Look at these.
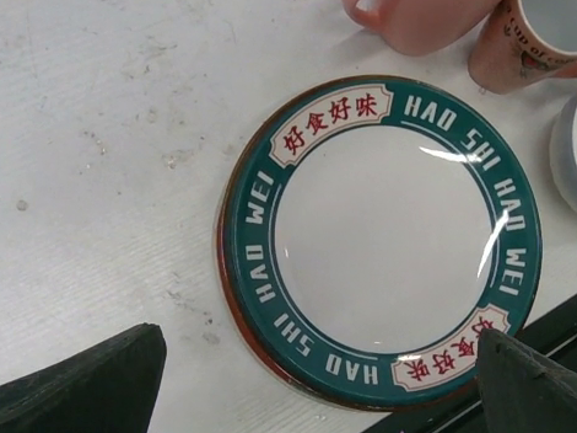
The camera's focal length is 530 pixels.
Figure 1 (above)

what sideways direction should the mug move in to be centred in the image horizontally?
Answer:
Left.
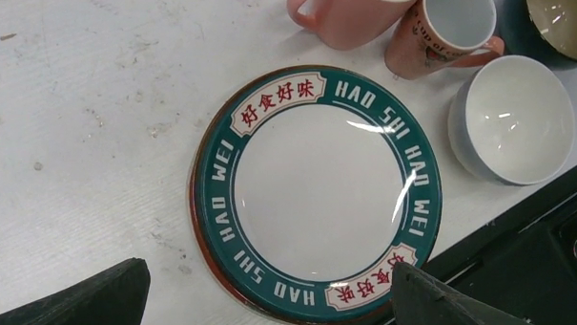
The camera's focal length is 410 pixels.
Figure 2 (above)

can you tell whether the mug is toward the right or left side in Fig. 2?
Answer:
Right.
